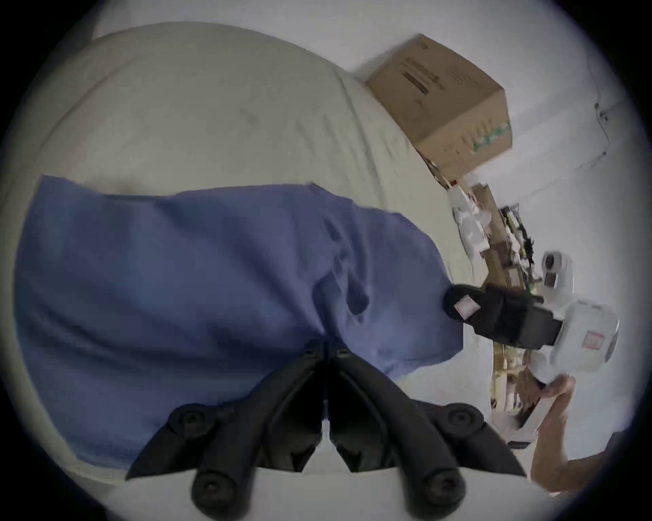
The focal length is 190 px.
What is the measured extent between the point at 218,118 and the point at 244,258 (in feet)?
0.544

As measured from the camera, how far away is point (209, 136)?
0.435ft

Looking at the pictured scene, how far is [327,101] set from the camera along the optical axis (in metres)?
0.308

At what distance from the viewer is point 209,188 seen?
12.1 centimetres

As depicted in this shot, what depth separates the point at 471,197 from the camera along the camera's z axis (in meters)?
1.081

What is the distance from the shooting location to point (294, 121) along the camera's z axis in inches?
8.39

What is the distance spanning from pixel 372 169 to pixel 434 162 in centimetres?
73.6

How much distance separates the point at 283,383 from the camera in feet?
0.216

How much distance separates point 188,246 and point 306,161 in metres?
0.157

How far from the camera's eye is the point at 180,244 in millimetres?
90

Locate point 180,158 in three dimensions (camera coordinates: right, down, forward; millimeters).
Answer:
(-117, -82, 111)

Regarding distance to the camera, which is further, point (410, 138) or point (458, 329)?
point (410, 138)

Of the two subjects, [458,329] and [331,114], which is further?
[331,114]

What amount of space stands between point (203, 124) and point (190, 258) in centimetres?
14.5

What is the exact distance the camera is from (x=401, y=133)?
598 millimetres

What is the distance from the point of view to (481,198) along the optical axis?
4.035 ft

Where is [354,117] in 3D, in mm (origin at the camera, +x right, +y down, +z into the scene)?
(63, -319, 349)

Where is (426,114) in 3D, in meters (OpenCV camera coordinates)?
(0.415, -0.607, 0.575)

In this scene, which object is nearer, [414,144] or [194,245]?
[194,245]

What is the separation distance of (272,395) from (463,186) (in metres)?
1.482

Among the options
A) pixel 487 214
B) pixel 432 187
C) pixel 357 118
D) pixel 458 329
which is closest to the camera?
pixel 458 329

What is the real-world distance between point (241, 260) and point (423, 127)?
864 millimetres

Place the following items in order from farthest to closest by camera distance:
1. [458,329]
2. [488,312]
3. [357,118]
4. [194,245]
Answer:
[357,118]
[458,329]
[488,312]
[194,245]
